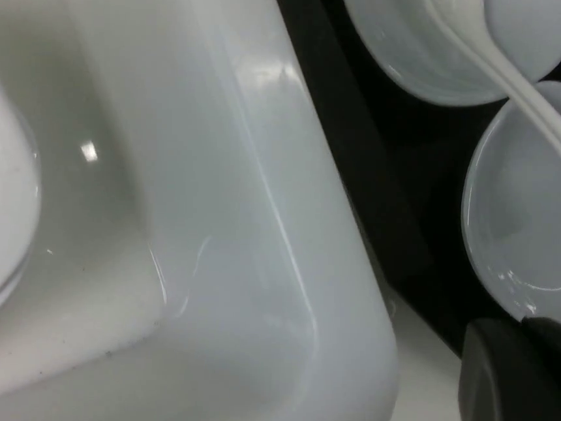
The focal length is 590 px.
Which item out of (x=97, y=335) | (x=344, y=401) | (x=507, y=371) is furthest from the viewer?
(x=97, y=335)

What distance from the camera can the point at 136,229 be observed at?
0.880 ft

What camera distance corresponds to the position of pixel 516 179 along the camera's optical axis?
12.72 inches

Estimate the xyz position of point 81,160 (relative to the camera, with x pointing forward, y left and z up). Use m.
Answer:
(0.266, 0.089, 0.022)

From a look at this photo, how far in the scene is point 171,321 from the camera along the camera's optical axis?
26.7 centimetres

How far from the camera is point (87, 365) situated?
25.0 cm

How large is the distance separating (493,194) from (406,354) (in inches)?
3.82

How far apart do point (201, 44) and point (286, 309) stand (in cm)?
6.7

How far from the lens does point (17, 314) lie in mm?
248

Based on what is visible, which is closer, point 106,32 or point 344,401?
point 344,401

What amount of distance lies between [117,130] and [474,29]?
19.8 centimetres

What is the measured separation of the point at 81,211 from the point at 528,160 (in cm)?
23.4

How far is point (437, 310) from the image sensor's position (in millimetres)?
277

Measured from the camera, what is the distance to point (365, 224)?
0.27 metres

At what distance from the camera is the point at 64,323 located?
0.25 meters

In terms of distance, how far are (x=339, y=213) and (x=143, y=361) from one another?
0.14 metres

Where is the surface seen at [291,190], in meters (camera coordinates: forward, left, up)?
(0.137, -0.003, 0.005)

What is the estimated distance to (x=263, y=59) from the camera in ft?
0.45

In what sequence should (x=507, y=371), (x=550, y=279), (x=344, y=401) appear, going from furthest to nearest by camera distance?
(x=550, y=279) > (x=344, y=401) > (x=507, y=371)

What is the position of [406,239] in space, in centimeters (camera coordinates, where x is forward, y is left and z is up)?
(27.3, -5.8, -1.4)

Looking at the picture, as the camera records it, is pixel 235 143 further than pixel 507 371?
Yes

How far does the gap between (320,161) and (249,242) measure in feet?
0.10
